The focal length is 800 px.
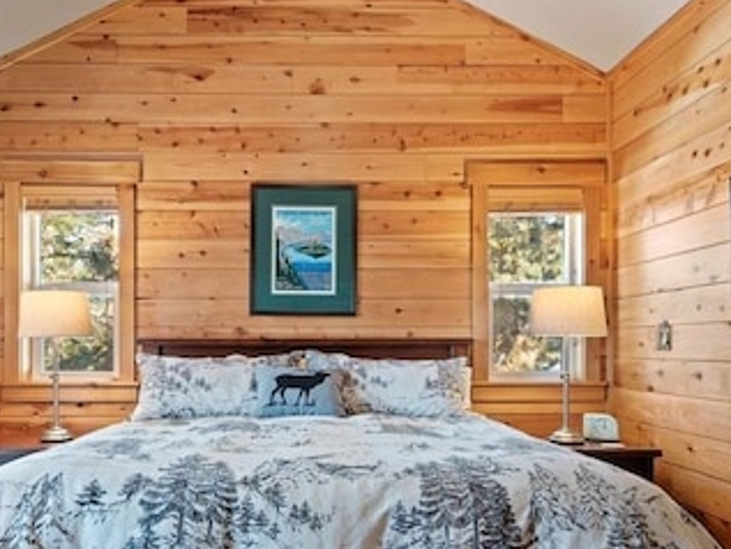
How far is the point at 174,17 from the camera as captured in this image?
14.4ft

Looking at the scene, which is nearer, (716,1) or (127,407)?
(716,1)

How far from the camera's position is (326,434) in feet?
8.49

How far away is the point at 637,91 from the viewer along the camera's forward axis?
4253mm

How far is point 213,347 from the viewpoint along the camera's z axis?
418cm

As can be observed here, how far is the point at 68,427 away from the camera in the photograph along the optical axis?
164 inches

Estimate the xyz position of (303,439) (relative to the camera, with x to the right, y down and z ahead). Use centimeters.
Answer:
(-20, 52, 246)

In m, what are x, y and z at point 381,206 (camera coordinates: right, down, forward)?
(0.08, -0.36, 4.40)

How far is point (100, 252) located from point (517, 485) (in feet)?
9.99

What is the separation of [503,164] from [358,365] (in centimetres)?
149

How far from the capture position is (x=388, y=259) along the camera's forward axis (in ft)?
14.4

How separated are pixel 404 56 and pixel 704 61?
153 cm

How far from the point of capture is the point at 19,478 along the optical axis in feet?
6.33

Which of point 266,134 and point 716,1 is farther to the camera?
point 266,134

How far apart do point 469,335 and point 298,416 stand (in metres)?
1.41

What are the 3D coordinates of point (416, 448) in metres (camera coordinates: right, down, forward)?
(0.14, 0.51, 2.30)

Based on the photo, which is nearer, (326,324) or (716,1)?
(716,1)

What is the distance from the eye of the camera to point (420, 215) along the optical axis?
4.42m

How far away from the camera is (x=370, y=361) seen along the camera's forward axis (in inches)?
156

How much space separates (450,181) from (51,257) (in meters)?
2.24

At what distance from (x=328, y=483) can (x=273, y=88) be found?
2904mm
